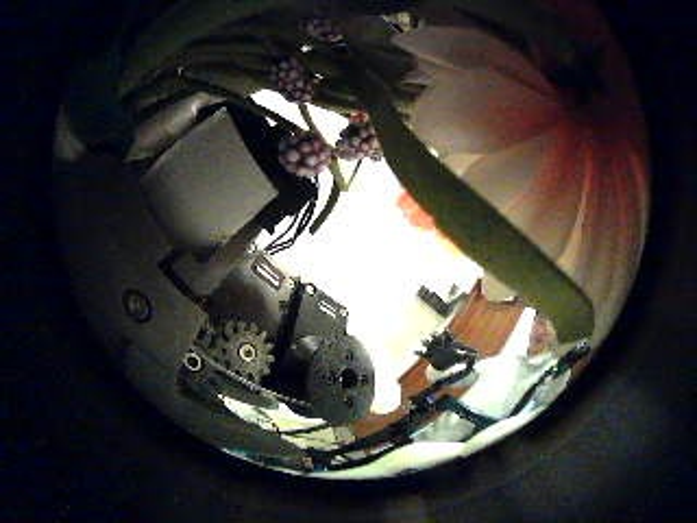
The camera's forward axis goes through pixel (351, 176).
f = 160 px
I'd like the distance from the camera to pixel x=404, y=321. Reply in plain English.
The camera is separated from pixel x=404, y=321 by 101.9 cm.
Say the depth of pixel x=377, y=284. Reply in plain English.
Seen from the camera, pixel x=377, y=284 lies at a depth of 110.8 cm.
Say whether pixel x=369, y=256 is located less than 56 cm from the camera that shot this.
No
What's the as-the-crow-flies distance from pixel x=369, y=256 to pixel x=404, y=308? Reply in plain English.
Between pixel x=369, y=256 and pixel x=404, y=308, the distance is 55.0 cm.
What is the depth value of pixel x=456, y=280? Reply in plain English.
From the look of it, pixel x=456, y=280 is 116.9 cm from the camera.
